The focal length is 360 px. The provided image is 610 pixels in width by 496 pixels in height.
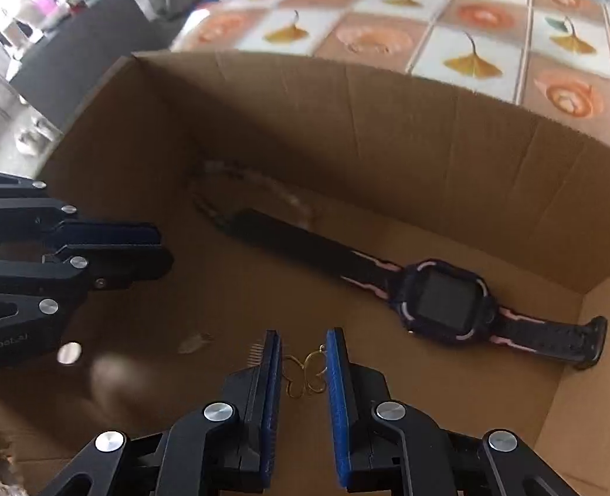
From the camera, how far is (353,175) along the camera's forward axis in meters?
0.185

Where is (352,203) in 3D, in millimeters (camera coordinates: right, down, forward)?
(28, -26, 212)

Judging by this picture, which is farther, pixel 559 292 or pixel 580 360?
pixel 559 292

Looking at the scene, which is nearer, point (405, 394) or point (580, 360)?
point (580, 360)

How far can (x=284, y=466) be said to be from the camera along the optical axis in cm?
16.2

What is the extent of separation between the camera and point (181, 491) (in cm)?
4.8

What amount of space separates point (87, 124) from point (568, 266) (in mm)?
263

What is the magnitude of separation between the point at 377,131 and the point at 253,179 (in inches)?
4.28

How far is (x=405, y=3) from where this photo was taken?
0.139m

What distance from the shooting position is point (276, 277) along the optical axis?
20.6cm

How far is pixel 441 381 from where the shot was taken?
0.531 ft

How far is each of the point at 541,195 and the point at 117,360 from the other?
247mm

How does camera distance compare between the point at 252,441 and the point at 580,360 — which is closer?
the point at 252,441

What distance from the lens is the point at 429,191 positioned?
0.164m

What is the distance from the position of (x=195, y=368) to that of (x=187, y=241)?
0.273 ft

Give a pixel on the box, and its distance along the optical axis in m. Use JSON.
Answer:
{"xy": [475, 128], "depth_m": 0.116}

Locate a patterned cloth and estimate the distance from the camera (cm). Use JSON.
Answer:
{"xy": [563, 46], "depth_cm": 10.8}

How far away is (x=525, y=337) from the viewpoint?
0.146 metres

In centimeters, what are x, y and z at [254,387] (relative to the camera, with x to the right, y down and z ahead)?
(-1.2, 3.3, 8.2)
